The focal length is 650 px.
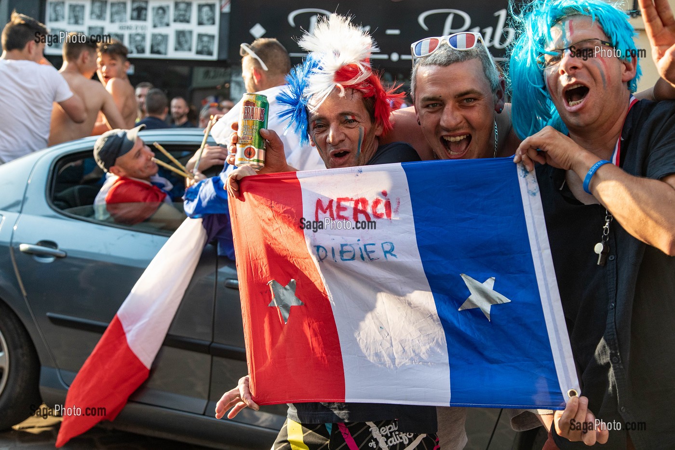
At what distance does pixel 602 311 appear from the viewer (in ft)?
6.23

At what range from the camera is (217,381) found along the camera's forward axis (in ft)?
11.2

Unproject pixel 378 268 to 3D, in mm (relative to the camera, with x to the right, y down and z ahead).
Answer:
(136, 146, 2152)

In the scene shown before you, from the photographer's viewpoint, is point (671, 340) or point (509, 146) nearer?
point (671, 340)

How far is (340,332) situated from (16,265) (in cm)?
244

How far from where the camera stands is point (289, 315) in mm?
2189

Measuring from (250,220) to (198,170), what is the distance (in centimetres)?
142

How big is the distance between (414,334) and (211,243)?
5.42 feet

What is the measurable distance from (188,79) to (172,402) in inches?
251

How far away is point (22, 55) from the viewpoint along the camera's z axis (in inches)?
206

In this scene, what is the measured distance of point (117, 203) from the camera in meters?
3.83

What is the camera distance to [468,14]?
21.7 ft

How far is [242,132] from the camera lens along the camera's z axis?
228 cm

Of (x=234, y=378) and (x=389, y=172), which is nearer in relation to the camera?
(x=389, y=172)

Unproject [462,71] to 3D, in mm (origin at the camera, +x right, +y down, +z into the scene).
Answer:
(417, -513, 2156)

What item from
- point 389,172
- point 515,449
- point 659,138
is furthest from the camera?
point 515,449

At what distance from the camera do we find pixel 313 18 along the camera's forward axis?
668 centimetres

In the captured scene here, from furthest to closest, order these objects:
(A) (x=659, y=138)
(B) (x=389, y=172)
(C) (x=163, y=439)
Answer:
(C) (x=163, y=439) → (B) (x=389, y=172) → (A) (x=659, y=138)

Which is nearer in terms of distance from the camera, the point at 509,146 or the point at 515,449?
the point at 509,146

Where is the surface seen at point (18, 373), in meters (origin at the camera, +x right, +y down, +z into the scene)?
(-1.87, 0.87, 3.78)

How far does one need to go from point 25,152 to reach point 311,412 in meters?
4.02

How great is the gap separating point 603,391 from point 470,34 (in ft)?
4.04

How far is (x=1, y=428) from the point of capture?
3838mm
